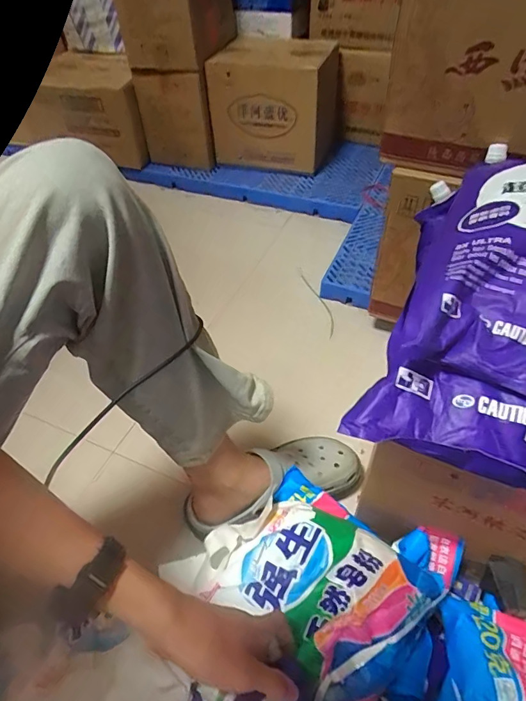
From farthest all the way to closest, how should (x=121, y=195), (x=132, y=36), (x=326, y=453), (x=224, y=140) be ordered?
1. (x=224, y=140)
2. (x=132, y=36)
3. (x=326, y=453)
4. (x=121, y=195)

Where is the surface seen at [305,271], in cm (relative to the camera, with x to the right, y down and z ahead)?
(11.9, -22.1, 124.4)

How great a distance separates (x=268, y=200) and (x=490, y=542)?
41.47 inches

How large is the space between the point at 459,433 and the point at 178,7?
1.183 meters

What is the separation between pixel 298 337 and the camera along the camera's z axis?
1243 mm

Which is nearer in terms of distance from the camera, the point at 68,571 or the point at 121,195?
the point at 68,571

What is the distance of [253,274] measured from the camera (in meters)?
1.322

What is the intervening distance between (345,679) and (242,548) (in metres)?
0.188

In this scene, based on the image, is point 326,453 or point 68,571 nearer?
point 68,571

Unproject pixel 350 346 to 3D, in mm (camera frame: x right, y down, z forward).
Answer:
(218, -9, 1112)

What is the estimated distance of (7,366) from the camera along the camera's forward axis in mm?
377

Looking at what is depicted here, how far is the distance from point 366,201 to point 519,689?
1042mm

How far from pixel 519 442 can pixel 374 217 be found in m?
0.867

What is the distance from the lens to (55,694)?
479mm

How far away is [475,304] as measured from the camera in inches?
17.70

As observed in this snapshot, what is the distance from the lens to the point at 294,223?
125.4cm

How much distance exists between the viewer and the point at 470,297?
1.468 ft

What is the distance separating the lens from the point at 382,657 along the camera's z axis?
0.468 meters

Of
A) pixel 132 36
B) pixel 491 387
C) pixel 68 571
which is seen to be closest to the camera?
pixel 68 571

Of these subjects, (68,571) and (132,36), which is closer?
(68,571)

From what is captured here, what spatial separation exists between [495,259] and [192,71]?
1.089m

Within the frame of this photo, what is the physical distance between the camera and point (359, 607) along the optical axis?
1.541 ft

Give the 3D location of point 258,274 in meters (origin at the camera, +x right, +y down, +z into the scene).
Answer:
(-0.014, -0.224, 1.312)
